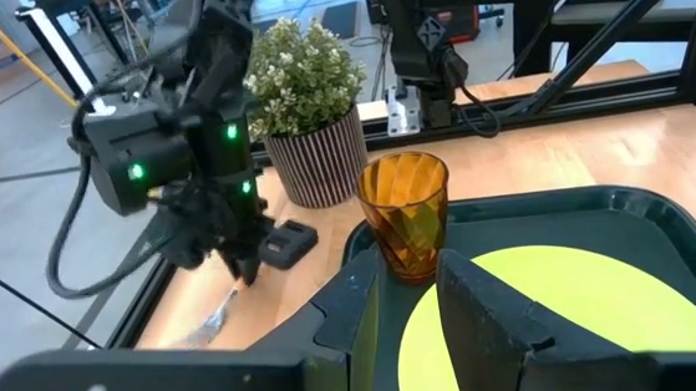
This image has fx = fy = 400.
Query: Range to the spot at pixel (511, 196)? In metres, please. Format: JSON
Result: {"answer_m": 0.468}
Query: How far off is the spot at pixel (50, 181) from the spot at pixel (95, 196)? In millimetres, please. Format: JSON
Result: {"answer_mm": 622}
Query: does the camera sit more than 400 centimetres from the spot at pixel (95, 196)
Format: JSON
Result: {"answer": false}
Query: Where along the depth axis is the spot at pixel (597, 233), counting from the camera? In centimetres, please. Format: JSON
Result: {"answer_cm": 41.6}
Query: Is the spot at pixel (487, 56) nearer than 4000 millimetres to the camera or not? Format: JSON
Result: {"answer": true}
